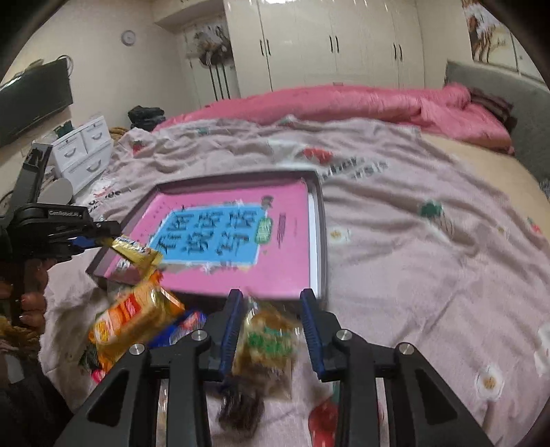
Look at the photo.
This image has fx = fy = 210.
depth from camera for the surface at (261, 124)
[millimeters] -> 618
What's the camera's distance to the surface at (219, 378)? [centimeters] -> 6.4
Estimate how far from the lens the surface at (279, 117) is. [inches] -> 24.0
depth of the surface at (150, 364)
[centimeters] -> 6.1
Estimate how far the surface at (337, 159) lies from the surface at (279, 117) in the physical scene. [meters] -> 0.388
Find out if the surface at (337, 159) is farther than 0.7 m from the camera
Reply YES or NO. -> NO
